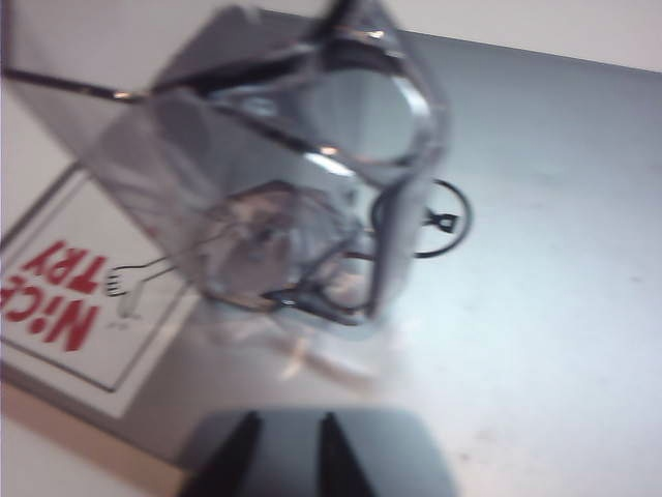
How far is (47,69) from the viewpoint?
297 millimetres

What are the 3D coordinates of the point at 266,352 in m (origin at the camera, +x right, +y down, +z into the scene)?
(-0.024, 0.036, 0.162)

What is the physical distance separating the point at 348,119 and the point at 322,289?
0.089 m

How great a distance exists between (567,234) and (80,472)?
194 mm

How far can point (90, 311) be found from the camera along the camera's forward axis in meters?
0.176

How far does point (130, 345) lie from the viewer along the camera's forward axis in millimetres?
167

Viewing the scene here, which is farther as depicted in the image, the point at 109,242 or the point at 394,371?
the point at 109,242

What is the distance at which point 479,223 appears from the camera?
18.2 cm

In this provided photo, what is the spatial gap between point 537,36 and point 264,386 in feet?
0.808

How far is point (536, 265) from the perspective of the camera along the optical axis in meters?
0.171

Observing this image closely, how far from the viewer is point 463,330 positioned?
160 millimetres

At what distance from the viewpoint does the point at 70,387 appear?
161 mm

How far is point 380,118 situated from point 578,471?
157mm

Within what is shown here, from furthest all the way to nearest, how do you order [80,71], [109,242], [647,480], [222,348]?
1. [80,71]
2. [109,242]
3. [222,348]
4. [647,480]

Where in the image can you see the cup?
[300, 176]

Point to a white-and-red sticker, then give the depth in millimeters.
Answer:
[71,299], 179 millimeters

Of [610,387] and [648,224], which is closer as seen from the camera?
[610,387]

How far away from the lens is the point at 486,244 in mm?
177

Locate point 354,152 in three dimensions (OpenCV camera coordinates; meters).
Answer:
(0.008, -0.042, 0.208)
